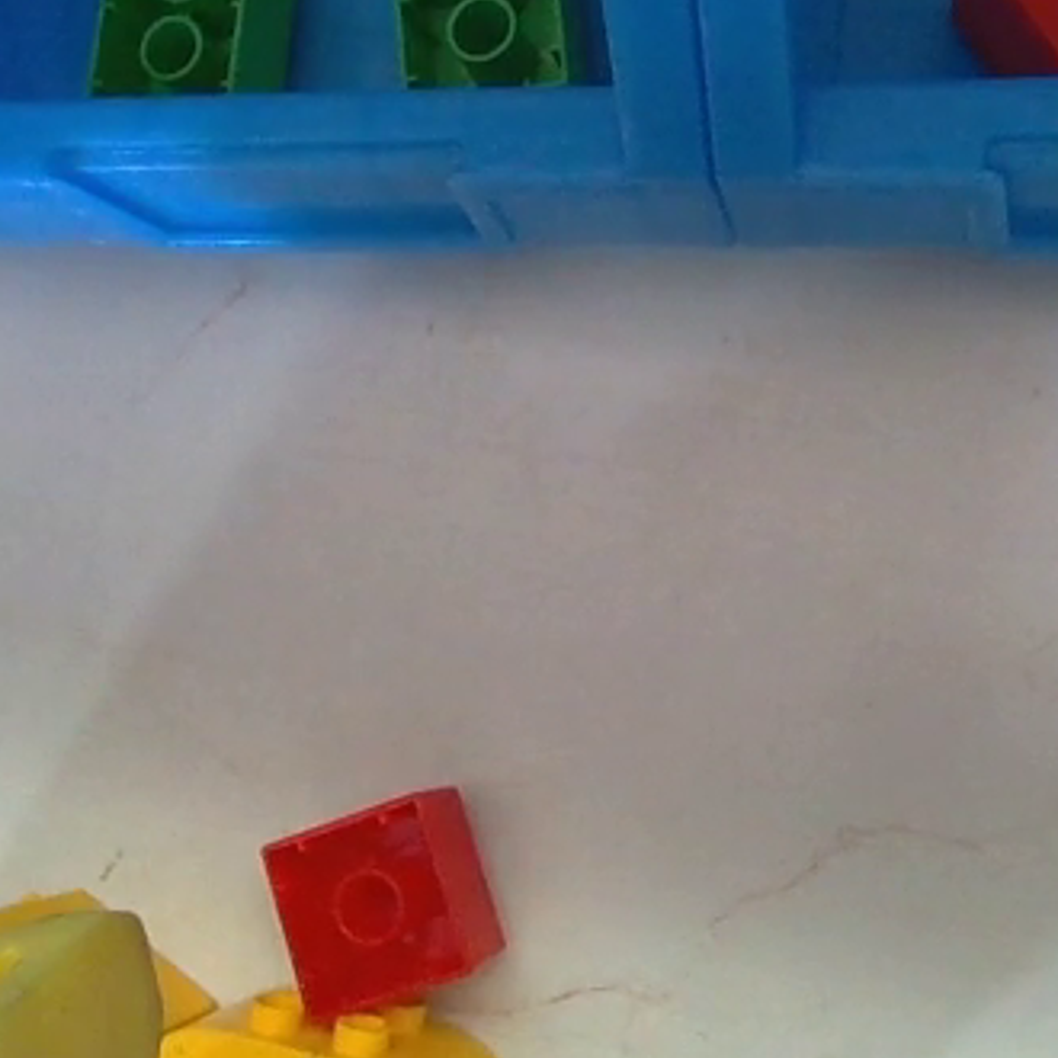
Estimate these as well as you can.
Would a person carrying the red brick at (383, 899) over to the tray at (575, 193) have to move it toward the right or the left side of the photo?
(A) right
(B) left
(A)

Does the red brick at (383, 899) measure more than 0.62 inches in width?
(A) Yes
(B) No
(A)

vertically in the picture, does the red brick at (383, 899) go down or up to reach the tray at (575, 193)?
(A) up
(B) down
(A)

